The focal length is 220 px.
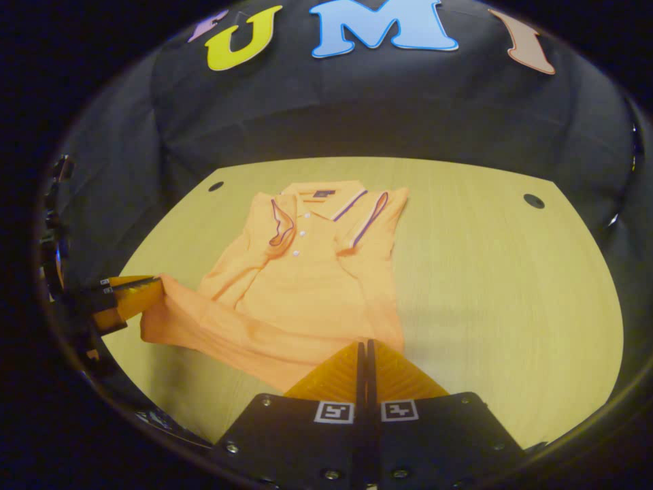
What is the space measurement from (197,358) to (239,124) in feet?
2.36

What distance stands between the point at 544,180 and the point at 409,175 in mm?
427

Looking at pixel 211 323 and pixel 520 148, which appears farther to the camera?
pixel 520 148

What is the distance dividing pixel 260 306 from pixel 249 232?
0.525 feet

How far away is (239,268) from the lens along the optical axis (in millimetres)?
302

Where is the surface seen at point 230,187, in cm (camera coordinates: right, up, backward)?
(-28.6, 18.9, -58.1)

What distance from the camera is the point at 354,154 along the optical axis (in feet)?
1.81

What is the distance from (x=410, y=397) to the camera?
2.71 inches

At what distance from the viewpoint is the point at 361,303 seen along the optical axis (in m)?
0.24

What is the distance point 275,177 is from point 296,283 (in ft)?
1.29

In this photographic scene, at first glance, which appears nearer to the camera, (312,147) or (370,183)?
(370,183)

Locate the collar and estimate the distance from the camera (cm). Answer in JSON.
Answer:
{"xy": [329, 204], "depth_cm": 39.5}

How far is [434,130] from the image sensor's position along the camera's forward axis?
0.42 meters

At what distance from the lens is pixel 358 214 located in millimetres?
344

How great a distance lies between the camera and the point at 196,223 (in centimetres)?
46.6

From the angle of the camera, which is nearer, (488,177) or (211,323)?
(211,323)

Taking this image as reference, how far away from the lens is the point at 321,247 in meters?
0.32

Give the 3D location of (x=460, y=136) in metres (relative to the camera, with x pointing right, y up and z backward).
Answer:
(0.313, 0.311, -0.399)
